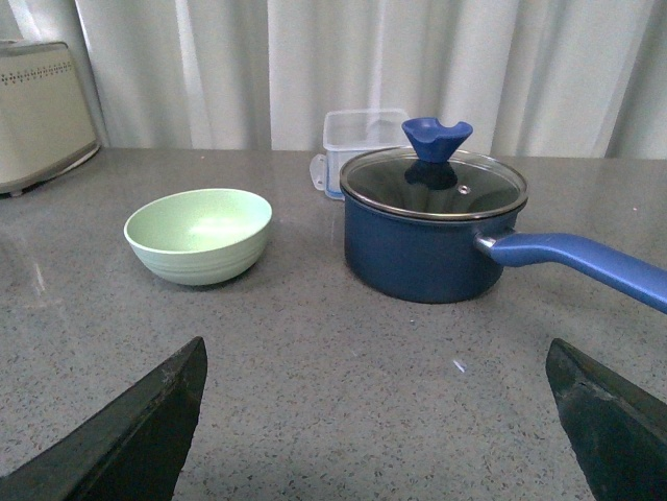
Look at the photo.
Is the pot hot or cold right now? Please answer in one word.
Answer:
Unknown
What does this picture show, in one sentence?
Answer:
It shows a robot gripper's view of a speckled grey surface holding a pale green bowl and a dark blue pot with a glass lid.
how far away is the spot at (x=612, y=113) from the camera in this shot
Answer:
683mm.
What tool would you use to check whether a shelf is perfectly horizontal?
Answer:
A spirit level
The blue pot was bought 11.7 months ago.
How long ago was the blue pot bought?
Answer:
11.7 months ago
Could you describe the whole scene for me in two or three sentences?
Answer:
A pale green bowl and a dark blue lidded pot with a long blue handle sit on a speckled grey surface. Behind the pot is a clear plastic container, and part of a cream-coloured object shows at the left edge. A white curtain hangs in the background, and two dark gripper fingers reach in from the lower corners.
